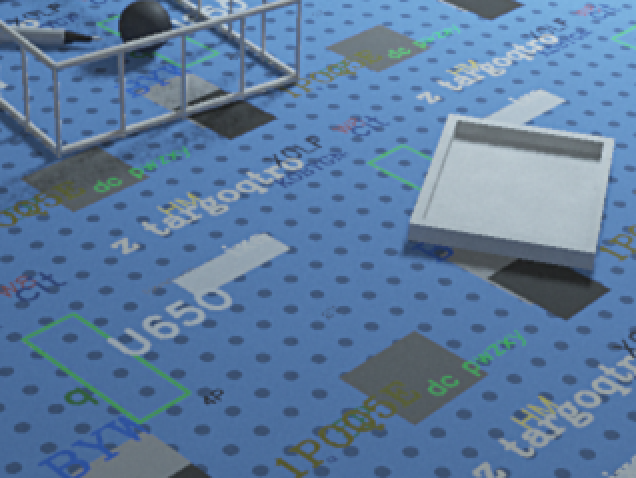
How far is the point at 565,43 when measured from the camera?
1317 millimetres

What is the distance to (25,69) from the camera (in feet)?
3.71

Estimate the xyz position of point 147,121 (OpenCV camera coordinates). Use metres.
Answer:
(-0.125, -0.086, 1.166)

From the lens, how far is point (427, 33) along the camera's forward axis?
132.2 centimetres

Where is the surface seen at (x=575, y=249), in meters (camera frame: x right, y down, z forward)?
(0.167, 0.007, 1.032)

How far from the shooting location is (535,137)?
1.16 m

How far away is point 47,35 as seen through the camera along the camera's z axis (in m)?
1.27

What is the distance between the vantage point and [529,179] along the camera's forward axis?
1124 millimetres

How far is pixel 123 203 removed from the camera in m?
1.08

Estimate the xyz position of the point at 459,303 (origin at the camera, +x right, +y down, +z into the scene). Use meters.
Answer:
(0.088, 0.040, 1.001)

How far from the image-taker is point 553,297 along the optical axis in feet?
3.31

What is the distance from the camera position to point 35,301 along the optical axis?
987mm
